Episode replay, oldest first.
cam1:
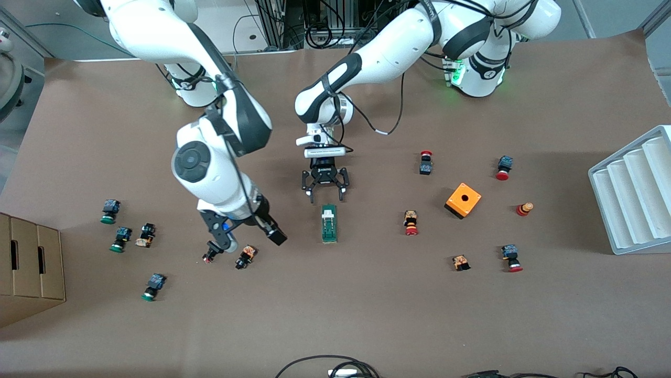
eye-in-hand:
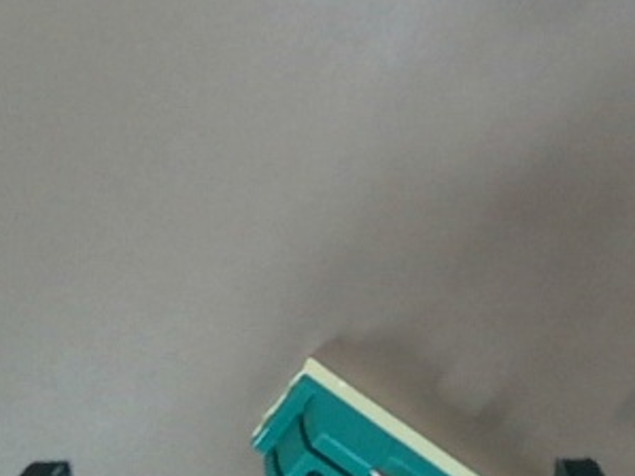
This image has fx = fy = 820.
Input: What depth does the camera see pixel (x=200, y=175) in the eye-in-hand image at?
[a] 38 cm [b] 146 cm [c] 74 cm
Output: [a] 38 cm
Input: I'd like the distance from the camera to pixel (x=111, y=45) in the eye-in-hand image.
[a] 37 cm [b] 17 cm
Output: [a] 37 cm
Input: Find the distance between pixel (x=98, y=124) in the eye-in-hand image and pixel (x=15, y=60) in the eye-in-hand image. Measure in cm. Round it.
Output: 5 cm
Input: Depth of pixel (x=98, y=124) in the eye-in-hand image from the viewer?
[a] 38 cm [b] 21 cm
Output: [a] 38 cm
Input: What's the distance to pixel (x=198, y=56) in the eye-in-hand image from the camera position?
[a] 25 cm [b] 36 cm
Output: [b] 36 cm
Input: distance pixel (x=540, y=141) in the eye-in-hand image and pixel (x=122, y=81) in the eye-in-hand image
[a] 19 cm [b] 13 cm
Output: [a] 19 cm
